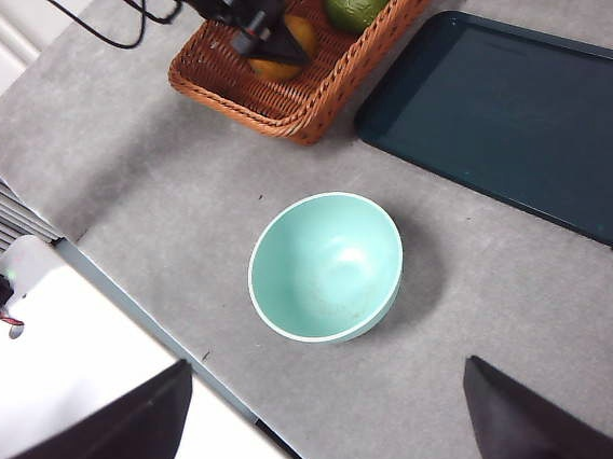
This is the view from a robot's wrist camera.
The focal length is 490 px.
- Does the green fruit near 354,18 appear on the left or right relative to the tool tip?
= right
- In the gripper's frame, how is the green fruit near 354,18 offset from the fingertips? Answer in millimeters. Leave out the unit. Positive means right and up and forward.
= 25, 116, 416
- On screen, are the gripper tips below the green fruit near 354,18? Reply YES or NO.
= YES
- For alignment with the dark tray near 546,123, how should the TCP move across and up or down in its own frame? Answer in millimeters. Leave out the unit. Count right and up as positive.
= 180, 29
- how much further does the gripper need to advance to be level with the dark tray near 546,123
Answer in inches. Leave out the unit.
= 12.3
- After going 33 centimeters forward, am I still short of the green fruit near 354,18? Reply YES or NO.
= YES
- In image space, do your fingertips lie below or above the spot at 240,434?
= above
